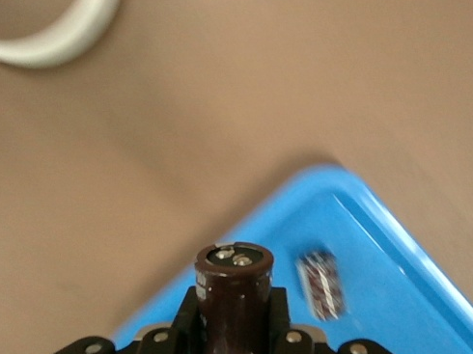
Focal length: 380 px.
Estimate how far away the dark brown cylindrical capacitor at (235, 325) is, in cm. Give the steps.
Physical size: about 2.3 cm
Edges: (204, 325), (266, 325)
Apparent size = 266 - 204 = 62 px
Depth = focal length * physical size / apparent size = 380 * 2.3 / 62 = 14.1 cm
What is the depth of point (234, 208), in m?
0.313
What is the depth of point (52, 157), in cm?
32.0
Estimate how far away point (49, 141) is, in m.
0.318
